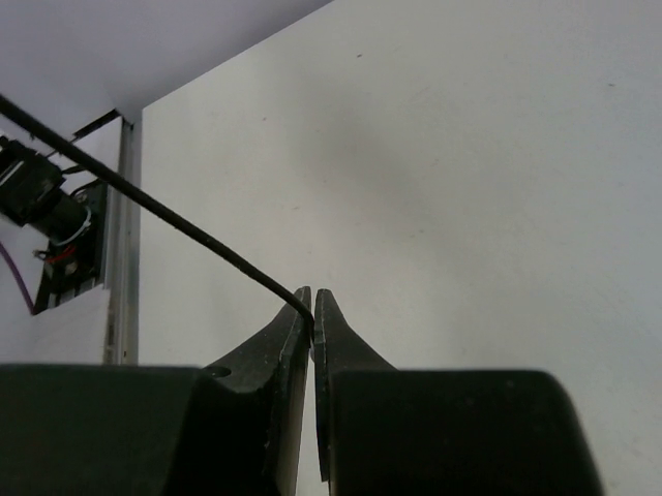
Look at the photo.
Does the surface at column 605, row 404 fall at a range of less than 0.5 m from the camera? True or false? true
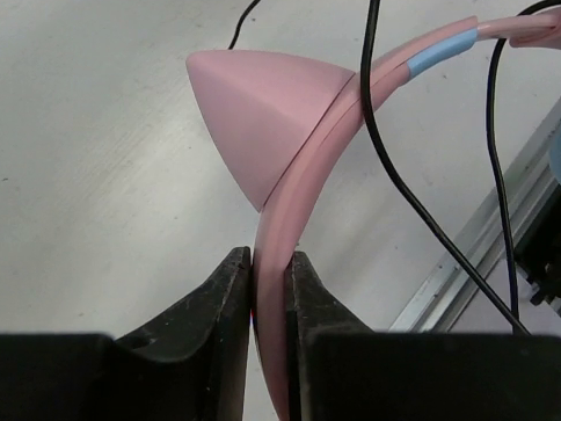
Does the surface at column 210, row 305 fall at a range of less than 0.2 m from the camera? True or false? true
